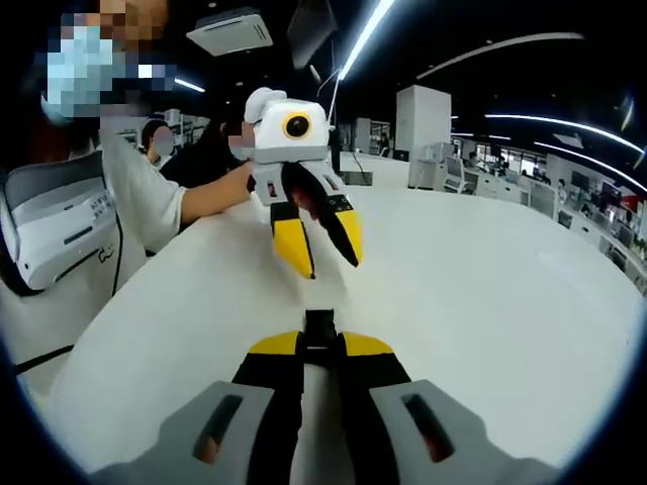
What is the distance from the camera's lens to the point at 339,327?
0.14m

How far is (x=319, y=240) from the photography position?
27.4cm

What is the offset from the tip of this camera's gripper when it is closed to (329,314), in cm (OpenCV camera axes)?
(-0.8, -0.3, 1.8)

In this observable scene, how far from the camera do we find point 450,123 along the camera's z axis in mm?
3852

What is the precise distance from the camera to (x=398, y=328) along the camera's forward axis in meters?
0.14

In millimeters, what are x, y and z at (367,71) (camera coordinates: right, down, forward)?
(981, -3807, 3600)

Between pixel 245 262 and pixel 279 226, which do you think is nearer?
pixel 279 226

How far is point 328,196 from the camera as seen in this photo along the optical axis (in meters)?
0.20

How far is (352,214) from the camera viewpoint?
191 mm

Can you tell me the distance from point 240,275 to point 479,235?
0.37 meters

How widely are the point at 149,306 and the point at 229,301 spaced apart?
0.09 metres

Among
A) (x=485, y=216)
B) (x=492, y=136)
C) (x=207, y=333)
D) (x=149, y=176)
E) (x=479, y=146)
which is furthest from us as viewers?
(x=479, y=146)

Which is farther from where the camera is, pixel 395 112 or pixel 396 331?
pixel 395 112

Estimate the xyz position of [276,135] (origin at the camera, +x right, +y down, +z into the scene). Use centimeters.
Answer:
(-4.7, -10.5, 19.2)

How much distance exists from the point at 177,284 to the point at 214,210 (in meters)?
0.22

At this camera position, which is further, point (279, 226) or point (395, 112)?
point (395, 112)

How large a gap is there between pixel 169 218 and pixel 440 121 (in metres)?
5.37

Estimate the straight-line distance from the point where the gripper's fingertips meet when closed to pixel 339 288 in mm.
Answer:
60

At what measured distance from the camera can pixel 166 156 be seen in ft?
3.65

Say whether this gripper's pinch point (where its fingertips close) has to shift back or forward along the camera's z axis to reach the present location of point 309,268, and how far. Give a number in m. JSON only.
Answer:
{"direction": "forward", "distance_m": 0.030}

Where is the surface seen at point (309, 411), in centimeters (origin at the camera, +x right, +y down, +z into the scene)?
(-0.7, 9.0, 8.5)

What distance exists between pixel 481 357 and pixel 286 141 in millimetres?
256

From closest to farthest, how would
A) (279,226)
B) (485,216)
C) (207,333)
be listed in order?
(207,333) < (279,226) < (485,216)

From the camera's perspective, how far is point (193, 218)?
0.36 metres

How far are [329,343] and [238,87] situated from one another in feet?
19.58

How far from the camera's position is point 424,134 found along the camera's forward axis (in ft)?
13.07

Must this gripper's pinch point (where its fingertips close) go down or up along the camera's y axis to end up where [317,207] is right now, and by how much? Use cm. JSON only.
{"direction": "up", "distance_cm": 9.0}
